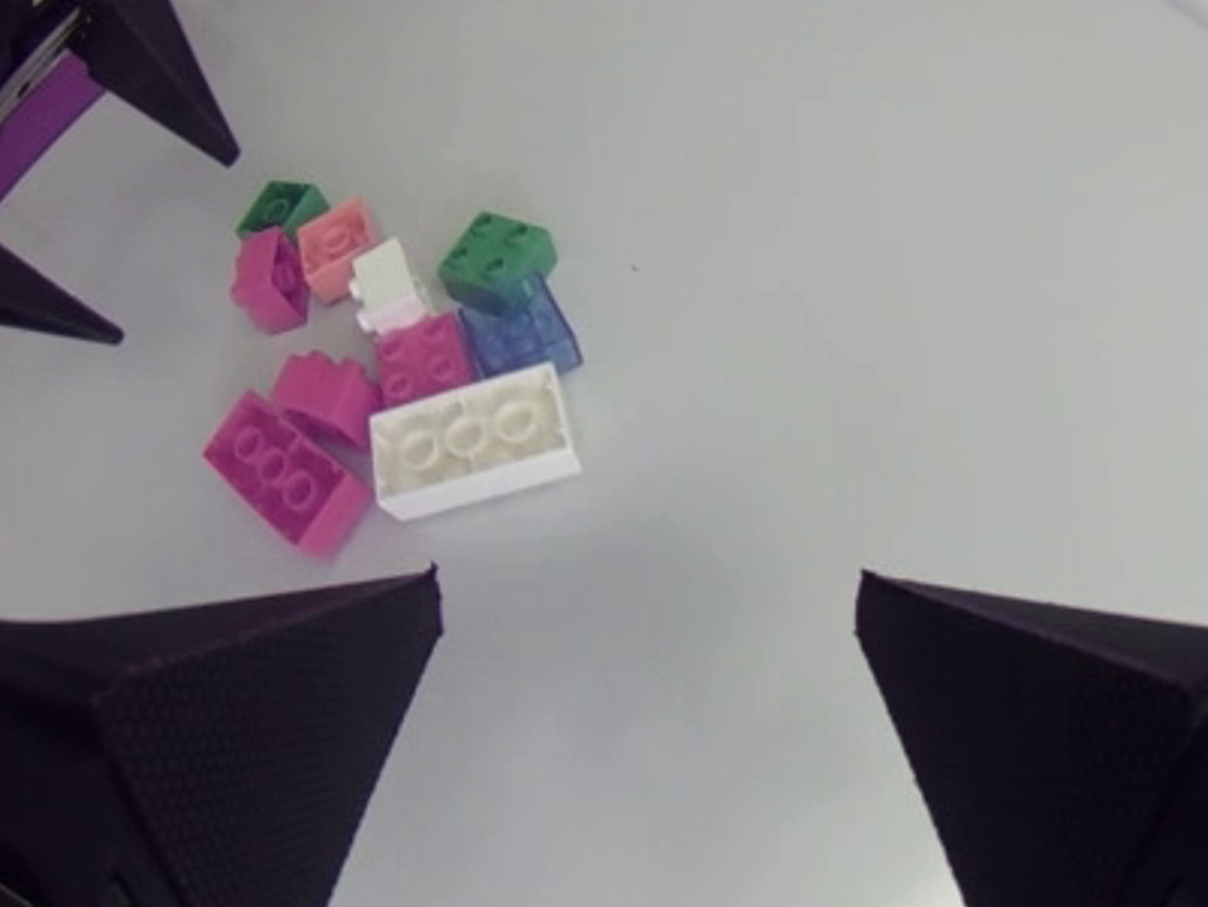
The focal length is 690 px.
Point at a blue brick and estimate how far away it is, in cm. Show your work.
Location: (525, 338)
Endpoints: (473, 356), (565, 320)
Apparent span = sqrt((565 - 473)^2 + (356 - 320)^2) = 99 px
Real span: about 3.4 cm
Distance = focal length * real span / apparent span = 690 * 3.4 / 99 = 23.7 cm
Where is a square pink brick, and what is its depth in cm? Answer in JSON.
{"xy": [299, 489], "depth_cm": 20.7}
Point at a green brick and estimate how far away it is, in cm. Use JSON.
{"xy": [498, 257], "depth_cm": 23.4}
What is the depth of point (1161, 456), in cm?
20.2
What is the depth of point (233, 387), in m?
0.248
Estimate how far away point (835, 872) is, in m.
0.160
